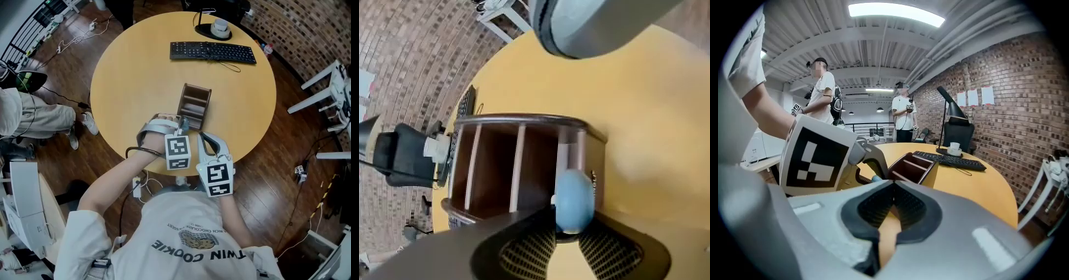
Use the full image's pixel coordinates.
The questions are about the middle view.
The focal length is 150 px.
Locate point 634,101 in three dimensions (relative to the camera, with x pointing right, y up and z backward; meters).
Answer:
(0.122, 0.049, -0.153)

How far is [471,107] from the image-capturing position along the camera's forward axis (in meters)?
0.485

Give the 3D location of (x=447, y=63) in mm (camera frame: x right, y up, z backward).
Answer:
(-893, 737, -1301)

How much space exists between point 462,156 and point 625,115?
8.32 inches

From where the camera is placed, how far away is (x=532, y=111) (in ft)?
0.922

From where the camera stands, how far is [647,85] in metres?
0.143

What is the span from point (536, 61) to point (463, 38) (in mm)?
1454

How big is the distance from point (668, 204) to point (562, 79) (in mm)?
241

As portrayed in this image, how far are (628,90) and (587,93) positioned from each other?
6.0 centimetres

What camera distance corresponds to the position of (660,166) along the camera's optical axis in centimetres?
12.0

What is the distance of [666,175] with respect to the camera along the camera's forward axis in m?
0.114

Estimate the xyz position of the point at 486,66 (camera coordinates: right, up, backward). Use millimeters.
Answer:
(-187, 276, -526)

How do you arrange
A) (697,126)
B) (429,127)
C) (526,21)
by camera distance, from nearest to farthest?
(697,126) < (526,21) < (429,127)

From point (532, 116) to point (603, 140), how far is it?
0.303 ft

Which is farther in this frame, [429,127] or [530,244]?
[429,127]

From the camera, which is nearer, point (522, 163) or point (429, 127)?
point (522, 163)

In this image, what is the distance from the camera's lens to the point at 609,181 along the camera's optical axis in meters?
0.157

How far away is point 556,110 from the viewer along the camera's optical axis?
0.786ft

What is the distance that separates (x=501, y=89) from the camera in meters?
0.390

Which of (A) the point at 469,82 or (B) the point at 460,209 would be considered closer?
(B) the point at 460,209

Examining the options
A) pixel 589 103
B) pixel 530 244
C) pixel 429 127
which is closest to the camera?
pixel 530 244

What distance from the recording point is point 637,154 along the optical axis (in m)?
0.141

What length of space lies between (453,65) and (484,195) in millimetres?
1629
